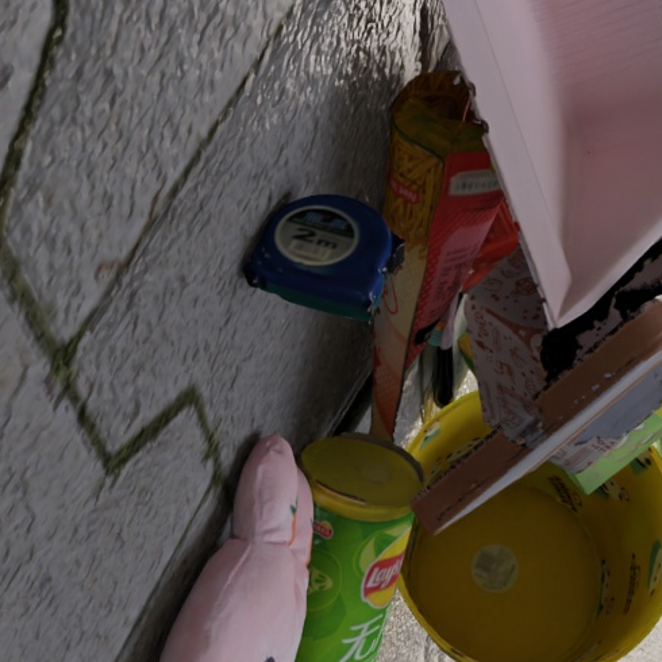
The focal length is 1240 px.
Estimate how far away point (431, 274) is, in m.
0.660
